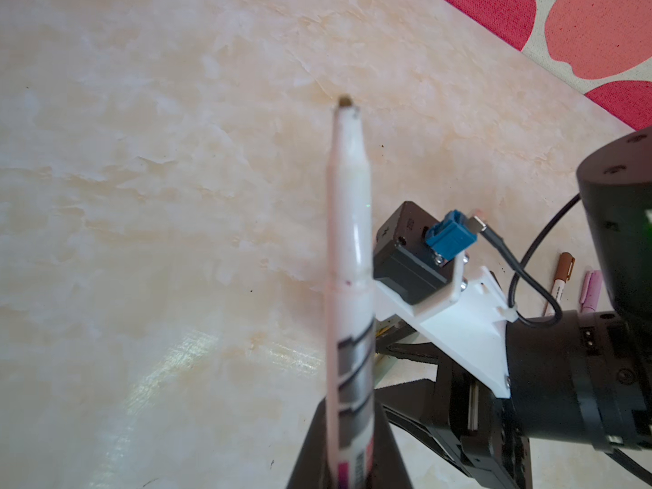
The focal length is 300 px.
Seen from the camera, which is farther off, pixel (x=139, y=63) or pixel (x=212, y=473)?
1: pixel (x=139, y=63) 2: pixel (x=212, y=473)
1
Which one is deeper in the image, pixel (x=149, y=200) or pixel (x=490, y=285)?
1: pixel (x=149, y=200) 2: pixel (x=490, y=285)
1
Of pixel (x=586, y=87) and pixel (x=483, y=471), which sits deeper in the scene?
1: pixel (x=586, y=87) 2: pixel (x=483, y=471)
1
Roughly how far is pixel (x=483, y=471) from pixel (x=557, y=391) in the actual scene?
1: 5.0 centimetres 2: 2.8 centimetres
1
